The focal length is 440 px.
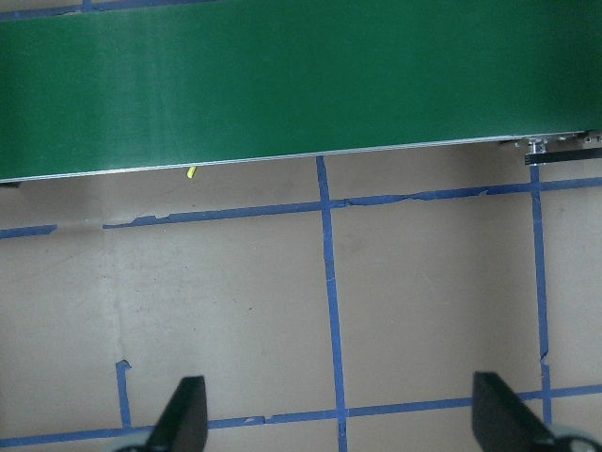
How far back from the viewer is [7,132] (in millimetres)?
409

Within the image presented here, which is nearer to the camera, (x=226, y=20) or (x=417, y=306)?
(x=226, y=20)

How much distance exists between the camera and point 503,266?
0.502 meters

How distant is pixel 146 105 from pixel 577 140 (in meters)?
0.442

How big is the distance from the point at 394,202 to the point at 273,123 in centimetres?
17.1

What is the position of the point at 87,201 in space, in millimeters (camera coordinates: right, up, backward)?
(-244, 26, -489)

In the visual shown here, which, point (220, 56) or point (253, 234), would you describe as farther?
point (253, 234)

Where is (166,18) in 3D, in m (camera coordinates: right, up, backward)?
(-0.129, 0.194, -0.407)

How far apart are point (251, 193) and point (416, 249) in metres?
0.198

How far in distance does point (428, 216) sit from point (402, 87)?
0.506ft

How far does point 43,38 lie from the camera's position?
0.406 m

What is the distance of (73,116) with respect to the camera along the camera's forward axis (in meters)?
0.410

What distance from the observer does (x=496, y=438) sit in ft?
0.417

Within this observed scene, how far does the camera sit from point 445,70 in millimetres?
415

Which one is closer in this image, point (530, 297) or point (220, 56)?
point (220, 56)

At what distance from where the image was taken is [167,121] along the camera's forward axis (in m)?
0.411

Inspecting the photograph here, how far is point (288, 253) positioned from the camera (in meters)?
0.497

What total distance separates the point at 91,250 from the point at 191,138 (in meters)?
0.191

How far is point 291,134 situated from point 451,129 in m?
0.154

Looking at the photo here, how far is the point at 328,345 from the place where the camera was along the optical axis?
50.4 cm

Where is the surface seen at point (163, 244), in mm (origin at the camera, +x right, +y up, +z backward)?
(-161, -22, -493)
